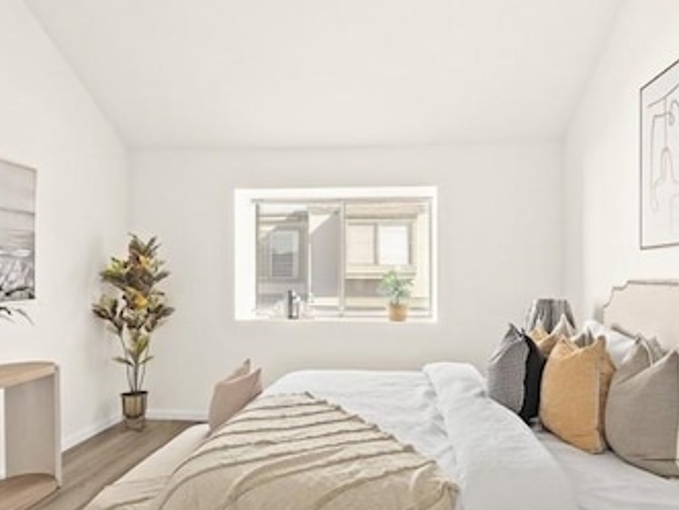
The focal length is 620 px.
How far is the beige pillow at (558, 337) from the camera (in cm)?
283.2
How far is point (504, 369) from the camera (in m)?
2.457
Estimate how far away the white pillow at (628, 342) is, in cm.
252.1
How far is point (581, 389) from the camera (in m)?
2.178
